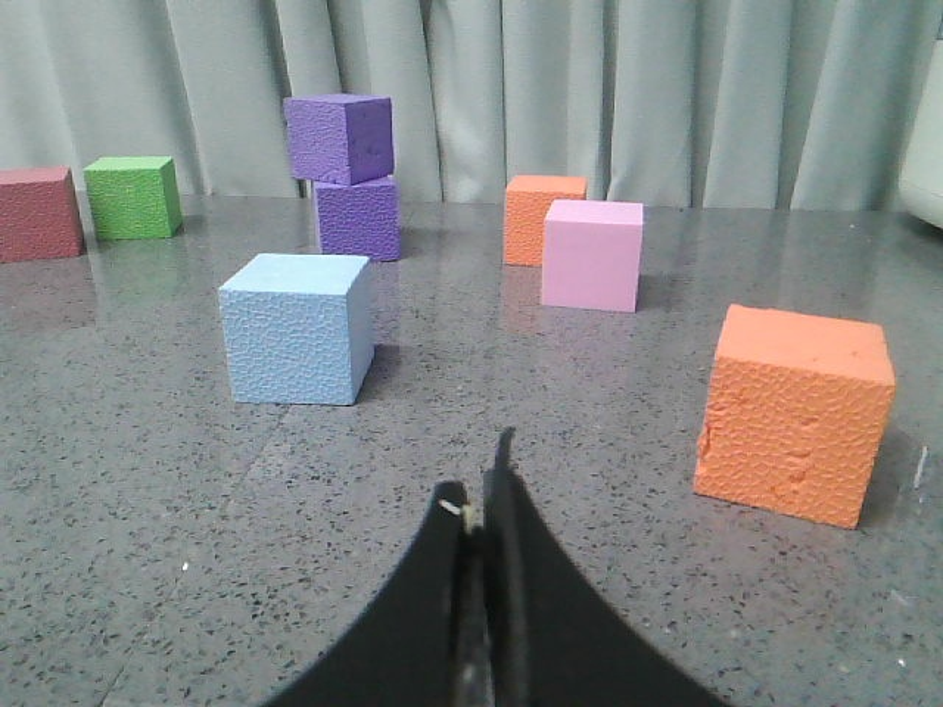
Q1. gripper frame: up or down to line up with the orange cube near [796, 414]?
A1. down

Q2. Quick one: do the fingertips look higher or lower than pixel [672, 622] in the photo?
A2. higher

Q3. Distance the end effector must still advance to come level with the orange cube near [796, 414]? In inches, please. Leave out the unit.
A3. 4.9

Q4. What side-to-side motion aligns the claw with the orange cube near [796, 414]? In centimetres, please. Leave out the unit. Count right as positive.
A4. 11.1

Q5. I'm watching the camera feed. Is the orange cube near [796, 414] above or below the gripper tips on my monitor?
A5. above

